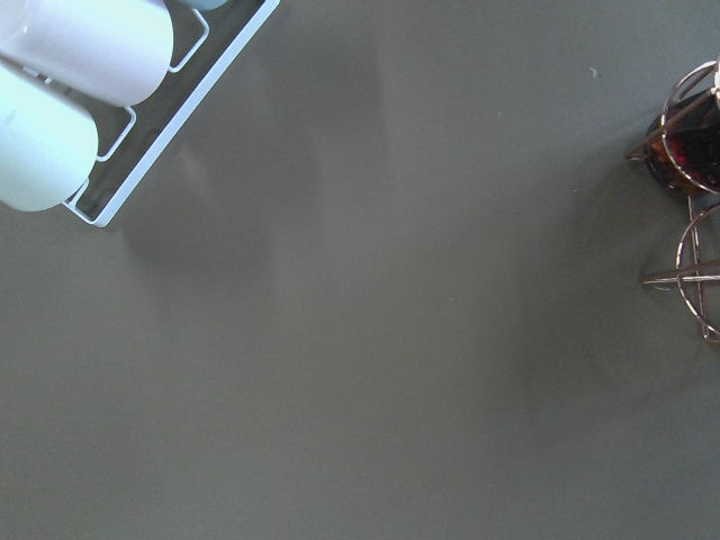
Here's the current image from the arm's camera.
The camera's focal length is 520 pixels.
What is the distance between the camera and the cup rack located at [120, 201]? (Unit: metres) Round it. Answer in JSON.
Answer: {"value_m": 0.40}
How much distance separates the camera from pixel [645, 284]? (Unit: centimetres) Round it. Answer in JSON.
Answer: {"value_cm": 37}
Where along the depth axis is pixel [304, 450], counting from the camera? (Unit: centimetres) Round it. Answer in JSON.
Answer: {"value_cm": 37}
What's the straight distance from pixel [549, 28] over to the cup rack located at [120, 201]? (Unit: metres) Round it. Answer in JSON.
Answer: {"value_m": 0.35}
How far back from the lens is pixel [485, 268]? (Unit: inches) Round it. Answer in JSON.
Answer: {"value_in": 15}
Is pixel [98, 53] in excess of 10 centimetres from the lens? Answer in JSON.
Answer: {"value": true}
